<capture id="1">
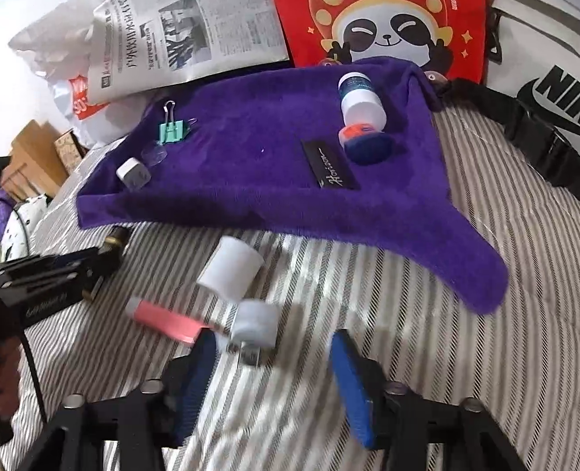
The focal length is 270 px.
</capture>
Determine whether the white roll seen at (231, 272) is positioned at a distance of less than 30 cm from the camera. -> yes
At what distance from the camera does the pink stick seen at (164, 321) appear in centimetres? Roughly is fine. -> 15 cm
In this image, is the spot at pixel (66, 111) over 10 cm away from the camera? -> yes
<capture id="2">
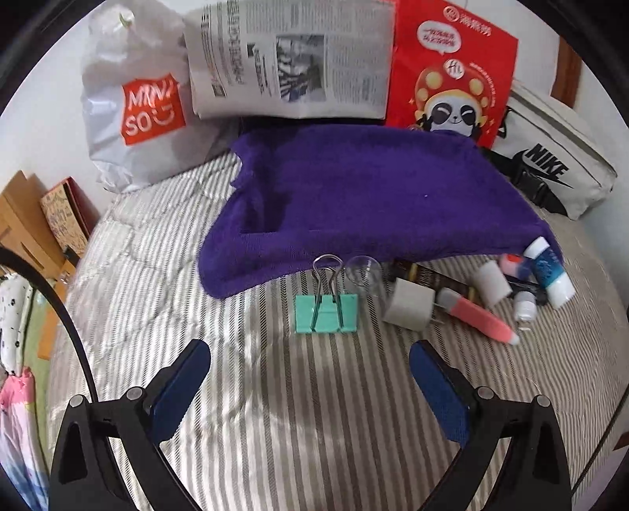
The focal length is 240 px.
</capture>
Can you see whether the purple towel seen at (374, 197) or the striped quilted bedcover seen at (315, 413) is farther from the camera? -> the purple towel
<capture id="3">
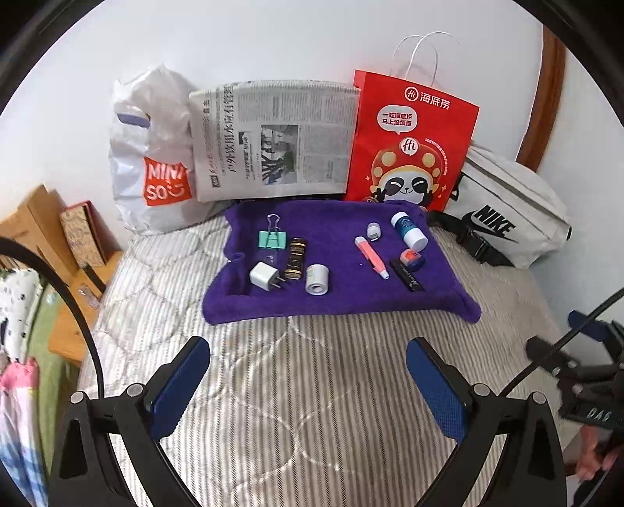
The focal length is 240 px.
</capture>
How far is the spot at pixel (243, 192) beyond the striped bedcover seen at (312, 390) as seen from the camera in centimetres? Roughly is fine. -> 10 cm
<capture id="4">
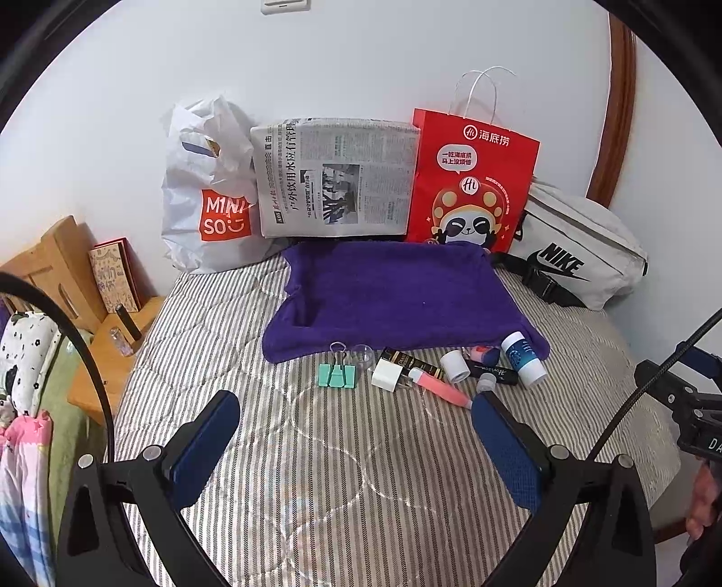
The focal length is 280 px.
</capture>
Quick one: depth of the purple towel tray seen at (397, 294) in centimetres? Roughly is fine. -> 43 cm
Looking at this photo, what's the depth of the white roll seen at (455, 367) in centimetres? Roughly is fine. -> 31 cm
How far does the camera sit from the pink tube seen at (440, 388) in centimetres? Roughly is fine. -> 30 cm
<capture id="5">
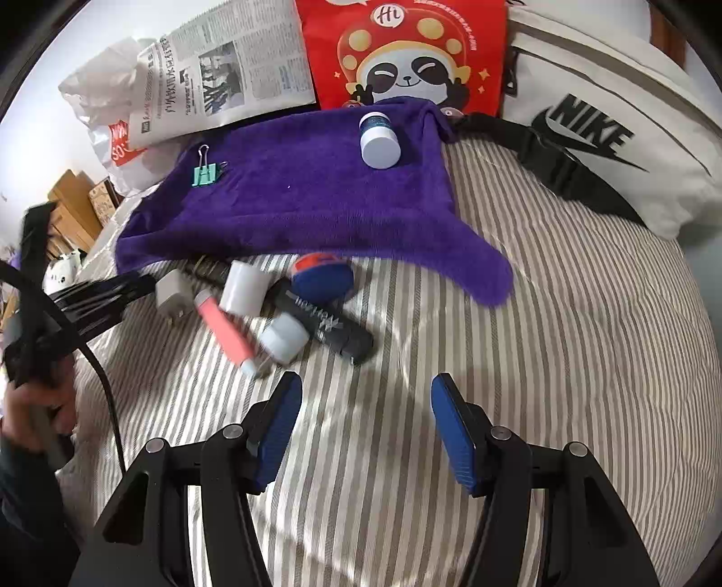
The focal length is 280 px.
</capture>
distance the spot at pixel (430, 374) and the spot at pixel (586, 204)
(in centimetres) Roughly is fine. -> 24 cm
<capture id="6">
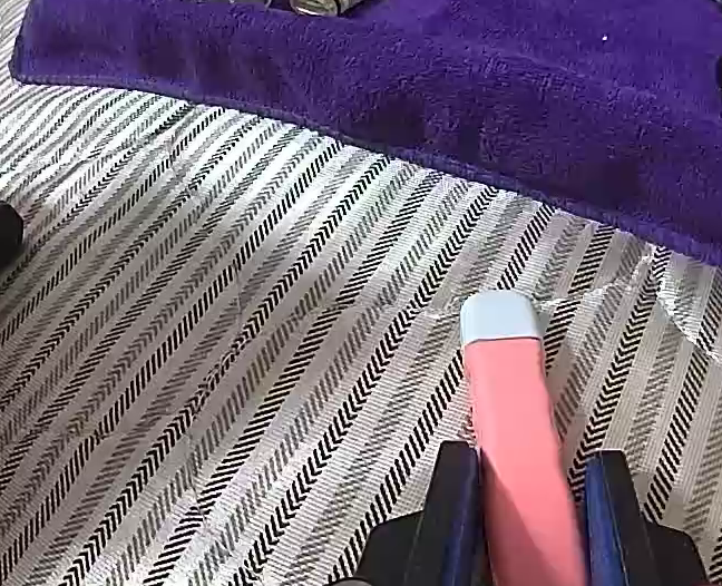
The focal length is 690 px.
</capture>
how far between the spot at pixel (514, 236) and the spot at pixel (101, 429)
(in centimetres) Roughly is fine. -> 11 cm
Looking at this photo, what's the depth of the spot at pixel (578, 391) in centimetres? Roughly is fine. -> 13 cm
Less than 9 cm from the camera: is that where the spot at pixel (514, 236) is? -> no
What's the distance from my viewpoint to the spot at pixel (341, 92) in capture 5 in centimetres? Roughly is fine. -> 26 cm
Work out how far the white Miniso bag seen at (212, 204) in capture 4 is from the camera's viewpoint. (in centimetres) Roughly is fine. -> 37 cm
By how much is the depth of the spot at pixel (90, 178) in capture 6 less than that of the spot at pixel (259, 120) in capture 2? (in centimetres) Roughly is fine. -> 8 cm
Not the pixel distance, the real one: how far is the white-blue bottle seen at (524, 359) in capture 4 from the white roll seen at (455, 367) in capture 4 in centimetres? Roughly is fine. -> 10 cm
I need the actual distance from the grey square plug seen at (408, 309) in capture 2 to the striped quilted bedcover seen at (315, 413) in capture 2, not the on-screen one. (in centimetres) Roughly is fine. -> 9 cm
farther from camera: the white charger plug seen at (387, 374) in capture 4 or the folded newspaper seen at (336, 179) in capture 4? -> the folded newspaper
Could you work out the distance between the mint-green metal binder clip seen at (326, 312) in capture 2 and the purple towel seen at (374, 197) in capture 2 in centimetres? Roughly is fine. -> 14 cm
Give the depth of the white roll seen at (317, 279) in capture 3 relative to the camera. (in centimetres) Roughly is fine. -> 31 cm
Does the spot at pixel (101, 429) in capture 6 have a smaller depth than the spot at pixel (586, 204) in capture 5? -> yes
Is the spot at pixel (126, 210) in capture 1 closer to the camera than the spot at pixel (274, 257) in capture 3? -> yes
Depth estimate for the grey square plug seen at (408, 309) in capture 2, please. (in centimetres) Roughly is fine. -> 15 cm
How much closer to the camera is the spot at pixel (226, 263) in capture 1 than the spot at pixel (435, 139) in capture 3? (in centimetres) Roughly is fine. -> 19 cm
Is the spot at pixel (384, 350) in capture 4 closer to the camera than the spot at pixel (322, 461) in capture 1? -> no
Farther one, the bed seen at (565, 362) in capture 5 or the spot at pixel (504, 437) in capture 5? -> the bed seen at (565, 362) in capture 5
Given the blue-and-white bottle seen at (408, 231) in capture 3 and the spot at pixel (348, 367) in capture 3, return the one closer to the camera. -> the spot at pixel (348, 367) in capture 3
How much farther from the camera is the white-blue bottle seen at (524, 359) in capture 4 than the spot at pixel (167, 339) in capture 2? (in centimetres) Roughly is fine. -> 15 cm
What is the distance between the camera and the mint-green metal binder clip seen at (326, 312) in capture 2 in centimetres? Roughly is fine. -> 16 cm
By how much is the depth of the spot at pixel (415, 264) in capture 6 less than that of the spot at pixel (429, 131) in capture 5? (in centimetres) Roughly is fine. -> 6 cm
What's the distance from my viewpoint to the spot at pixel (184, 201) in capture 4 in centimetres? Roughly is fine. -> 36 cm
